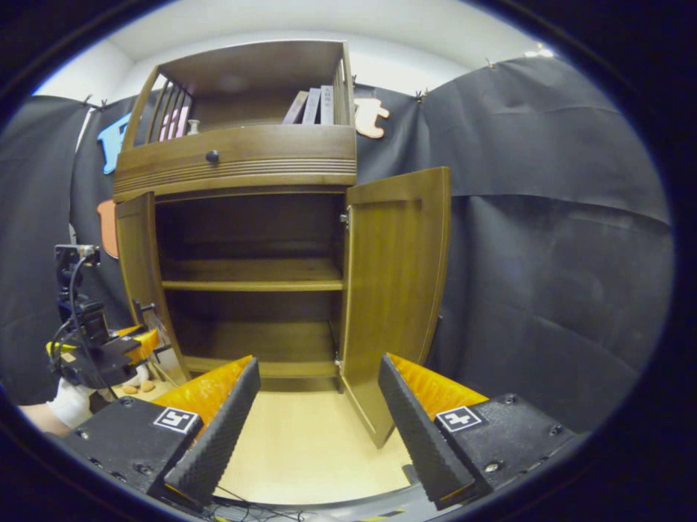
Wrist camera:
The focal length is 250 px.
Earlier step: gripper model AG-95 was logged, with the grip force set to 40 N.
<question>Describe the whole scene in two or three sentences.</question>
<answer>A brown wooden cabinet stands open against black curtains, with empty shelves inside and a few books in its open top section. Two gripper fingers with orange and black parts reach in from the bottom, and another gripper-like device with a gloved hand beside it is at the left. Colourful letter-like shapes hang on the curtains behind the cabinet.</answer>
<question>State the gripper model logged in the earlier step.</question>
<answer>AG-95</answer>
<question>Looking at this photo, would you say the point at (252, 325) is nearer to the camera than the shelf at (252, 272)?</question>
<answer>no</answer>
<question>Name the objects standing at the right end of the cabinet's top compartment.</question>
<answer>A few books</answer>
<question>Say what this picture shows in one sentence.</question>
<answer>A fisheye view past two black and orange gripper fingers shows a brown wooden cabinet with its doors open, standing in front of black curtains.</answer>
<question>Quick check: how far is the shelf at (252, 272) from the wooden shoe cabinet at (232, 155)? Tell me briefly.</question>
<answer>roughly 32.1 cm</answer>
